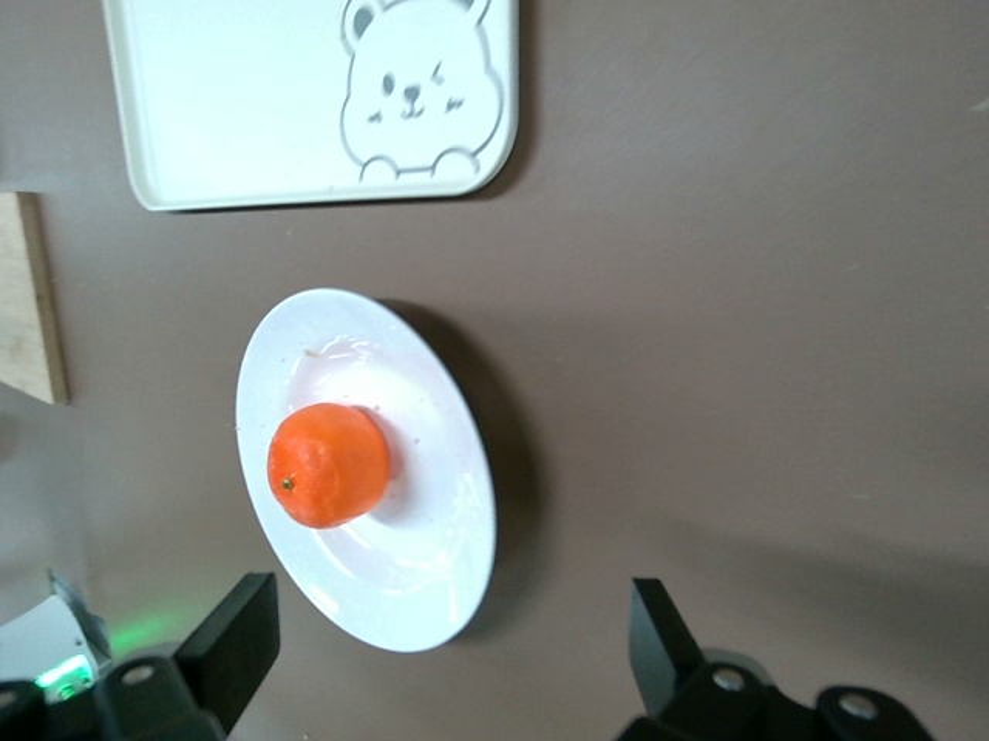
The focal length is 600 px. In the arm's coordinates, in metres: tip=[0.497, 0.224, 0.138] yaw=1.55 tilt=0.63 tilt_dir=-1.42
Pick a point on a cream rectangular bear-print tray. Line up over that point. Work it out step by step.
Cream rectangular bear-print tray: at (255, 101)
Going straight down, the gripper lands at: (651, 446)
Offset right in the image: about -0.276 m
Offset up in the image: about 0.186 m
Image right, in the arm's axes = (cos(yaw), sin(yaw)) = (cos(1.55), sin(1.55)) = (0.021, 1.000)
Image up, in the arm's axes = (-sin(yaw), cos(yaw)) = (-1.000, 0.021)
Move = offset right * image right + offset up * image up = -0.276 * (0.021, 1.000) + 0.186 * (-1.000, 0.021) = (-0.192, -0.272) m
Goal = tip + move = (0.497, 0.224) + (-0.192, -0.272) = (0.305, -0.048) m
Distance to move = sqrt((-0.192)^2 + (-0.272)^2) = 0.333 m
Already lined up (within 0.02 m)? 0.333 >= 0.02, so no
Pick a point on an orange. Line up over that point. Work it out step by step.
Orange: at (328, 454)
Going straight down, the gripper lands at: (651, 446)
Offset right in the image: about -0.170 m
Offset up in the image: about -0.024 m
Image right, in the arm's axes = (cos(yaw), sin(yaw)) = (cos(1.55), sin(1.55)) = (0.021, 1.000)
Image up, in the arm's axes = (-sin(yaw), cos(yaw)) = (-1.000, 0.021)
Move = offset right * image right + offset up * image up = -0.170 * (0.021, 1.000) + (-0.024) * (-1.000, 0.021) = (0.020, -0.171) m
Goal = tip + move = (0.497, 0.224) + (0.020, -0.171) = (0.517, 0.053) m
Distance to move = sqrt(0.020^2 + (-0.171)^2) = 0.172 m
Already lined up (within 0.02 m)? 0.172 >= 0.02, so no
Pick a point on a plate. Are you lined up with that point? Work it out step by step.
Plate: at (399, 575)
Going straight down, the gripper lands at: (651, 446)
Offset right in the image: about -0.158 m
Offset up in the image: about -0.114 m
Image right, in the arm's axes = (cos(yaw), sin(yaw)) = (cos(1.55), sin(1.55)) = (0.021, 1.000)
Image up, in the arm's axes = (-sin(yaw), cos(yaw)) = (-1.000, 0.021)
Move = offset right * image right + offset up * image up = -0.158 * (0.021, 1.000) + (-0.114) * (-1.000, 0.021) = (0.111, -0.160) m
Goal = tip + move = (0.497, 0.224) + (0.111, -0.160) = (0.608, 0.064) m
Distance to move = sqrt(0.111^2 + (-0.160)^2) = 0.195 m
Lined up (within 0.02 m)? 0.195 >= 0.02, so no
